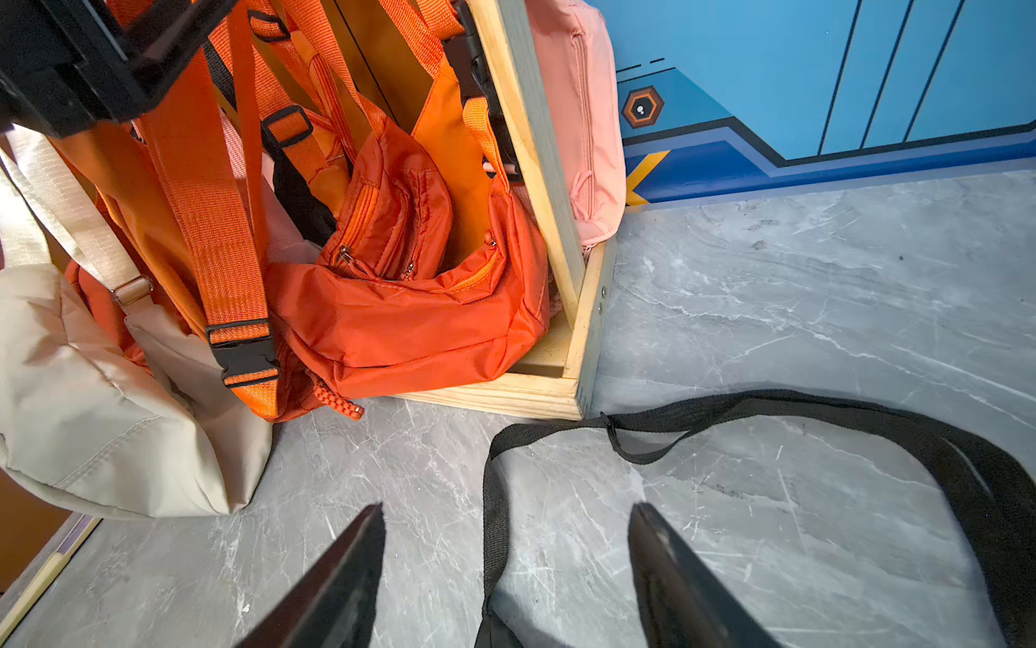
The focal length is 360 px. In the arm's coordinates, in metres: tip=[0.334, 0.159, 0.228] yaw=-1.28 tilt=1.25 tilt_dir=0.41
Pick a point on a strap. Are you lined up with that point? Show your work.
Strap: pixel (922, 435)
Going straight down, the gripper lands at: (615, 627)
Offset right in the image ≈ 0.218 m
Offset up in the image ≈ 0.085 m
Image right, in the arm's axes = (cos(yaw), sin(yaw)) = (cos(-1.28), sin(-1.28)) = (0.287, -0.958)
Image up, in the arm's axes = (-sin(yaw), cos(yaw)) = (0.958, 0.287)
Move = offset right × image right + offset up × image up = 0.218 × (0.287, -0.958) + 0.085 × (0.958, 0.287) = (0.144, -0.184) m
Target = tip + move = (0.334, 0.159) + (0.144, -0.184) = (0.478, -0.025) m
Distance to move = √(0.144² + (-0.184)²) = 0.234 m
Lined up (within 0.02 m)? 0.234 ≥ 0.02, so no
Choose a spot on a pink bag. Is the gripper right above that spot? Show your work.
Pink bag: pixel (570, 32)
Going straight down, the gripper lands at: (615, 627)
Offset right in the image ≈ 0.062 m (measured in the arm's xy plane; from this camera angle, the point appears left of the landing spot)
Offset up in the image ≈ 0.367 m
Image right, in the arm's axes = (cos(yaw), sin(yaw)) = (cos(-1.28), sin(-1.28)) = (0.287, -0.958)
Image up, in the arm's axes = (-sin(yaw), cos(yaw)) = (0.958, 0.287)
Move = offset right × image right + offset up × image up = 0.062 × (0.287, -0.958) + 0.367 × (0.958, 0.287) = (0.369, 0.046) m
Target = tip + move = (0.334, 0.159) + (0.369, 0.046) = (0.703, 0.205) m
Distance to move = √(0.369² + 0.046²) = 0.372 m
Lined up (within 0.02 m)? 0.372 ≥ 0.02, so no
